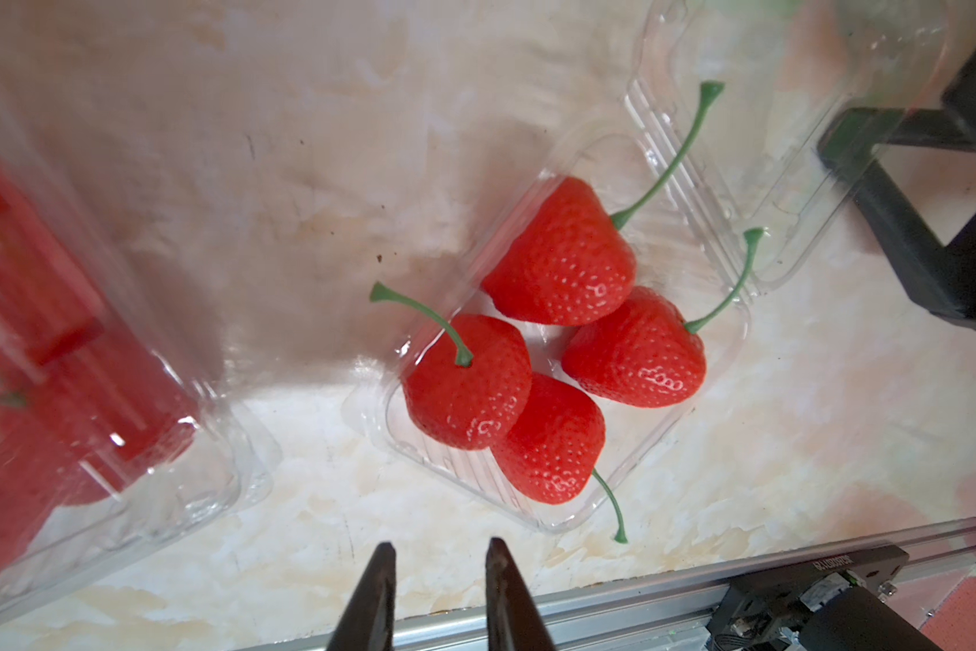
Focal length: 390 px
In the camera's picture, would you move the gripper up or down to point at the container at pixel (807, 59)? Reply in plain English.
Up, toward the container at pixel (807, 59).
For alignment with the strawberry at pixel (466, 392), what lateral step should the arm take? Reply in plain English.
0.009 m to the right to line up with the strawberry at pixel (466, 392).
How far does the arm still need to advance before the fingertips are even with the container at pixel (807, 59)? Reply in plain English.
0.094 m along the approach axis.
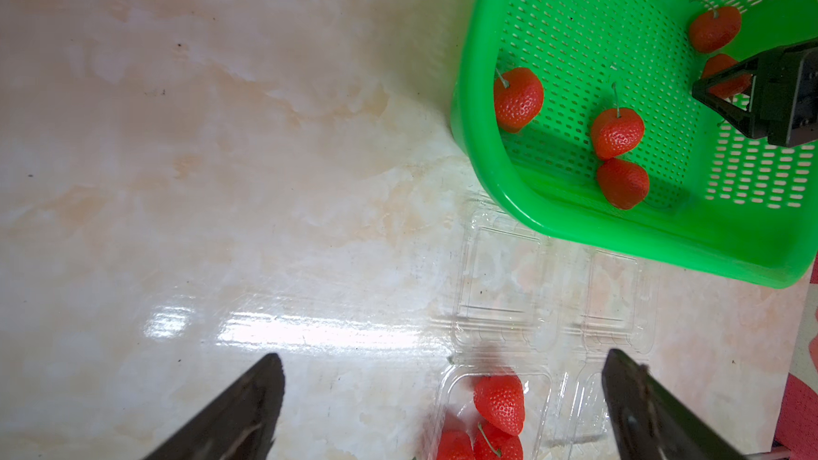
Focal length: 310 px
In the camera's picture, would you move the gripper up or down to point at the green basket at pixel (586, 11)? Reply in plain English.
Up, toward the green basket.
For alignment with the container at pixel (551, 300), what lateral step should the arm take? Reply in plain English.
0.103 m to the right to line up with the container at pixel (551, 300).
How far does the arm still need to advance before the fingertips are even with the green basket? Reply in plain English.
0.240 m along the approach axis.
